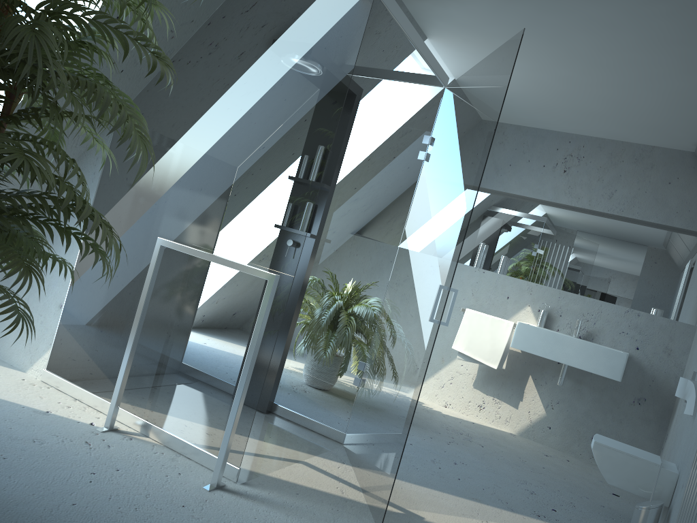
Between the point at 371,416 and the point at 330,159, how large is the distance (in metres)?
1.49

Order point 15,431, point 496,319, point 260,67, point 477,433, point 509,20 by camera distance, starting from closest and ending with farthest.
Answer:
point 15,431
point 260,67
point 509,20
point 477,433
point 496,319

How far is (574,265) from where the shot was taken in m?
4.97

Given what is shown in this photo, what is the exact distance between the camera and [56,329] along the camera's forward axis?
9.77ft

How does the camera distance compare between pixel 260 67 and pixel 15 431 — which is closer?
pixel 15 431

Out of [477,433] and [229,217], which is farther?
[477,433]

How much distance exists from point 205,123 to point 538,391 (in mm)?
3475

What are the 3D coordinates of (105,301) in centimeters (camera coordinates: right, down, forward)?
(-115, 19, 286)

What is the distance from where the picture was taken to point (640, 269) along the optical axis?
4760 millimetres

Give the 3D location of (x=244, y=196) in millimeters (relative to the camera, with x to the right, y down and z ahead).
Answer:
(-446, -279, 2592)

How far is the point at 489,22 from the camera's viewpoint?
3.41 m

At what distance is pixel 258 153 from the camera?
259 cm

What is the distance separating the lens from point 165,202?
2775mm

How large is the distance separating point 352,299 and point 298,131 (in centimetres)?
121

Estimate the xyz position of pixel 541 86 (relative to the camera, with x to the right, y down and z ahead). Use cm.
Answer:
(133, -120, 415)

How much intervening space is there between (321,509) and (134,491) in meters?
0.73

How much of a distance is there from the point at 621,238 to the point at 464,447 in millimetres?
2172

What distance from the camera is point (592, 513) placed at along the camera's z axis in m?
3.39

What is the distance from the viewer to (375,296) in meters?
3.37

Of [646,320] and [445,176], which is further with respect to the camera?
[646,320]

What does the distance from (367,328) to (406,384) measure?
85cm

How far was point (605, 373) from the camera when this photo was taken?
4308 millimetres

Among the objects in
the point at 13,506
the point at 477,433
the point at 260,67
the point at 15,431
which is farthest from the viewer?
the point at 477,433
